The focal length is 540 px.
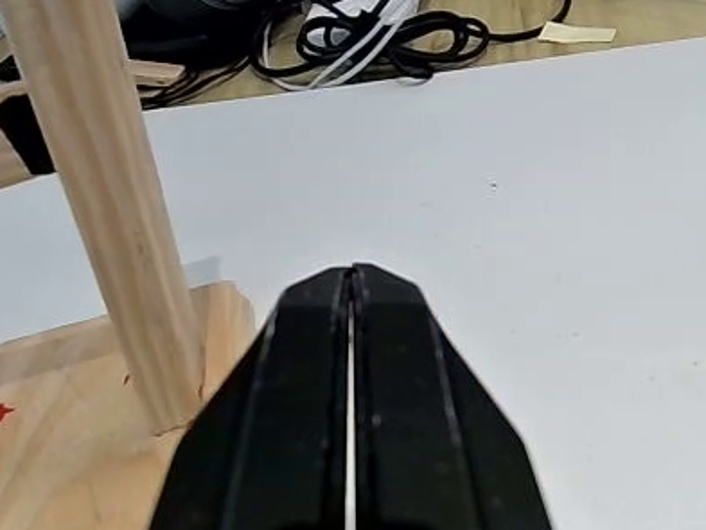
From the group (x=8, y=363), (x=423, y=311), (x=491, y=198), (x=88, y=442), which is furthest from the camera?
(x=491, y=198)

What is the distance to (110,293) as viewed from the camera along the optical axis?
0.16m

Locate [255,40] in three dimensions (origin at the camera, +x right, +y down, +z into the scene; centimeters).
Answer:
(-8.6, -20.0, 47.9)

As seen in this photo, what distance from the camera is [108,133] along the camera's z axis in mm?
132

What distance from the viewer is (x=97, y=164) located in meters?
0.14

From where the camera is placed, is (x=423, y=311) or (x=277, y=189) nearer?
(x=423, y=311)

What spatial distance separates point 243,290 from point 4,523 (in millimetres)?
130

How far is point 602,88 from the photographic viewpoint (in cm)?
32.6

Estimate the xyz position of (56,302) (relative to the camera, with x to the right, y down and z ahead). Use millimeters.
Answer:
(-160, 20, 295)

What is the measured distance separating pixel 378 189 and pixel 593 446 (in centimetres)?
17.1

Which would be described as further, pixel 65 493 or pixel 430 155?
pixel 430 155

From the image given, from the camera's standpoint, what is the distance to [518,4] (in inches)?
17.68

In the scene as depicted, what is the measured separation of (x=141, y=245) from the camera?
15.2 centimetres

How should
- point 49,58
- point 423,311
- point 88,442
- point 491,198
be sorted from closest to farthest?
point 423,311
point 49,58
point 88,442
point 491,198

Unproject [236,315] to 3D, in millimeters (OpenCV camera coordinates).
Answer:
(-49, 21, 231)

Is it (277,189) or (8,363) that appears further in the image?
(277,189)

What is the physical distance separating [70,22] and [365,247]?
178 mm

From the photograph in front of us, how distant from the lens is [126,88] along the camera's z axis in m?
0.14

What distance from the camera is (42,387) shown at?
0.733ft

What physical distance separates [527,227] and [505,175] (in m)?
0.04

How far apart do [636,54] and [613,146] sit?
0.10m

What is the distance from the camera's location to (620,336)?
212 millimetres

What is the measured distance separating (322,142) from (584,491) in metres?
0.25
